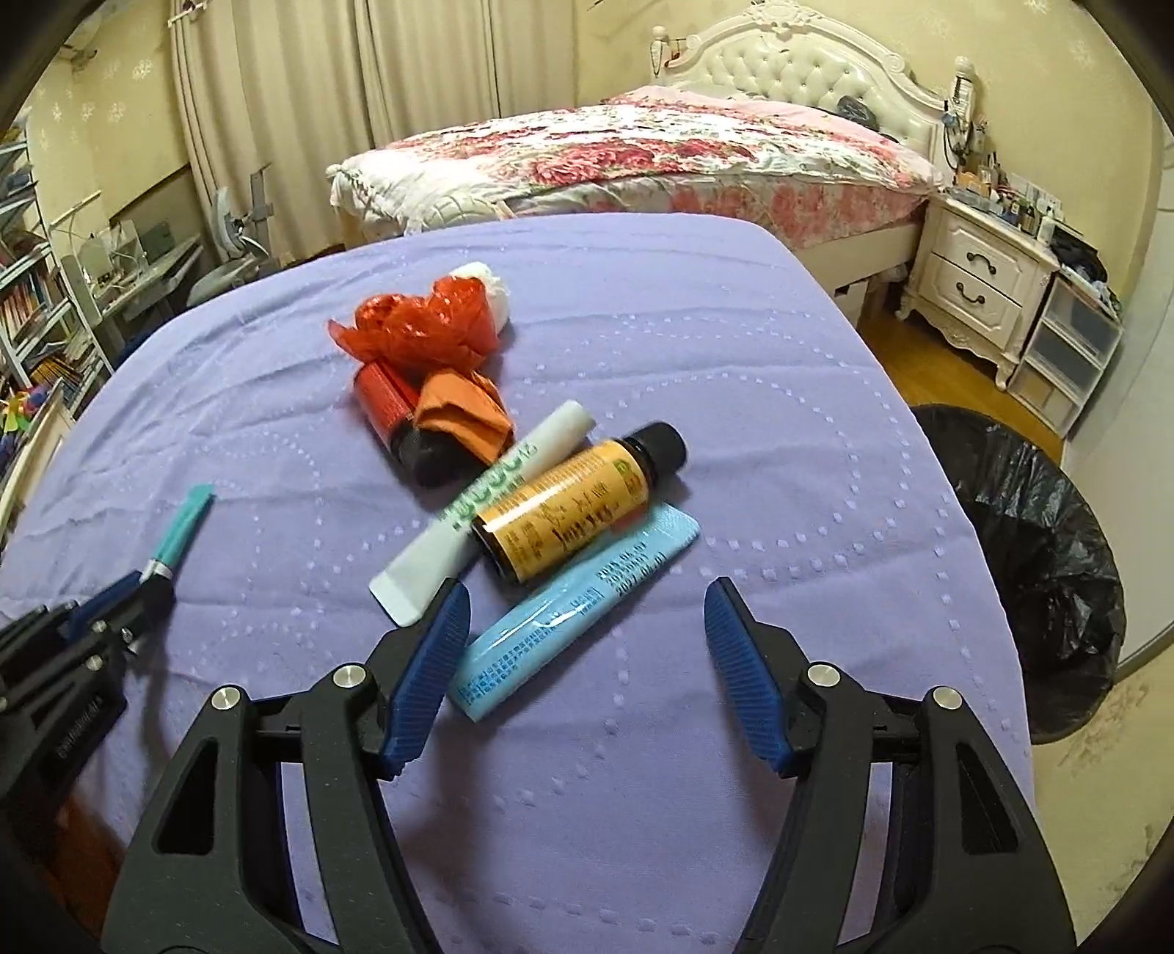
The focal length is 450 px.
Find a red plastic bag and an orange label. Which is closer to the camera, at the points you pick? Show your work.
Red plastic bag: pixel (446, 329), depth ≈ 17.2 cm
Orange label: pixel (548, 518), depth ≈ 12.6 cm
Comparison: 12.6 < 17.2
Closer: orange label
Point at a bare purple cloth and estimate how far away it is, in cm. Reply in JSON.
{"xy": [609, 813], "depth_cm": 8.9}
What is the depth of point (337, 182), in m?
1.309
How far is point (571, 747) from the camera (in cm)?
10.2
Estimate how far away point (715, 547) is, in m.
0.137
